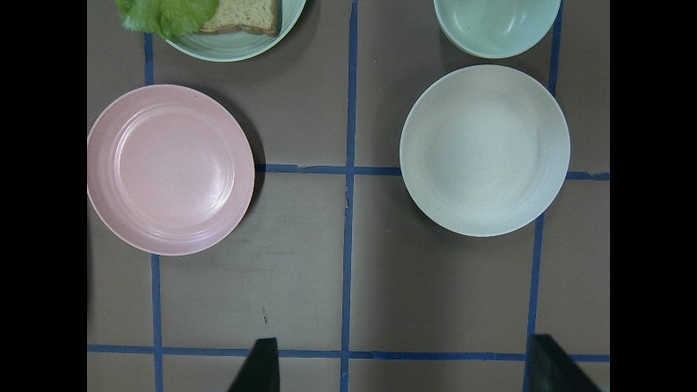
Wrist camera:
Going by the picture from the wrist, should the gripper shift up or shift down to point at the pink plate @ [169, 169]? up
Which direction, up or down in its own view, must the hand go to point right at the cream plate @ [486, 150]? up
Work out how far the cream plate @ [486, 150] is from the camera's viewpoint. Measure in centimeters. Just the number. 49.9
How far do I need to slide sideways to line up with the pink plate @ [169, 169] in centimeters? 25.9 to the left
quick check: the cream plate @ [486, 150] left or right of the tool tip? right
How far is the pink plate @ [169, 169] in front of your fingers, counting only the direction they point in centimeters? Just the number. 34.6
